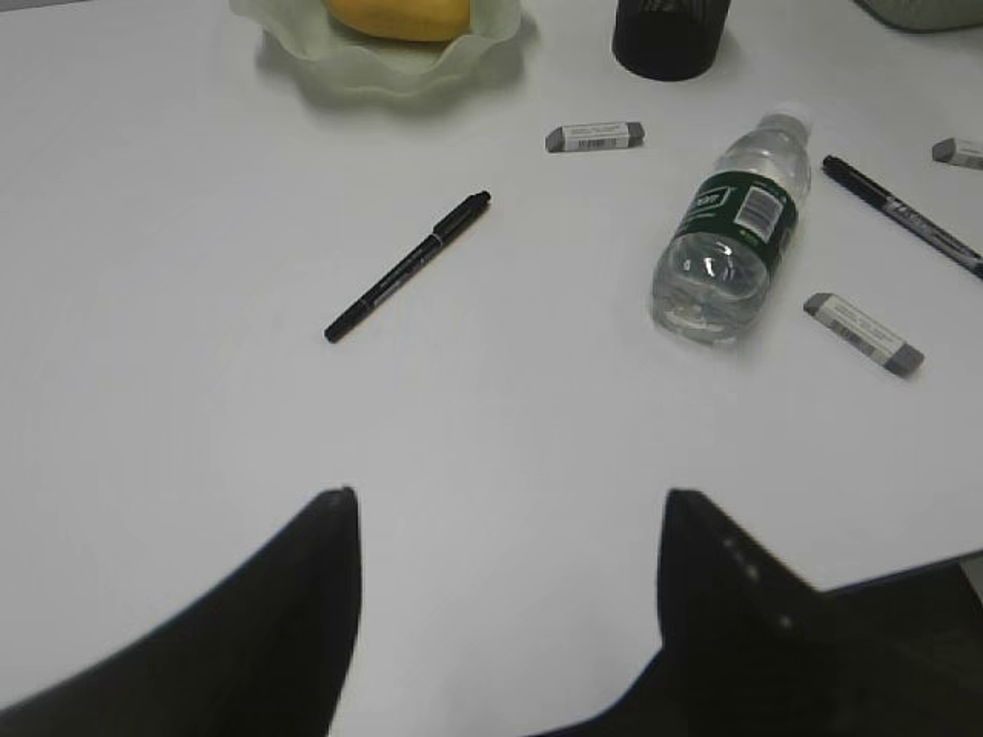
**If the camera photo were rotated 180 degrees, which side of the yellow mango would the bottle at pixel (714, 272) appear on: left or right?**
Left

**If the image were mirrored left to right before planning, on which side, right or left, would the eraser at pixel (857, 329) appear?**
Left

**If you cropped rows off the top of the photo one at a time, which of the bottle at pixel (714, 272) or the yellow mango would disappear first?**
The yellow mango

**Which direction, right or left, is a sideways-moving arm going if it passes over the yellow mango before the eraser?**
Right

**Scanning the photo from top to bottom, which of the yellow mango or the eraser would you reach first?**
The yellow mango

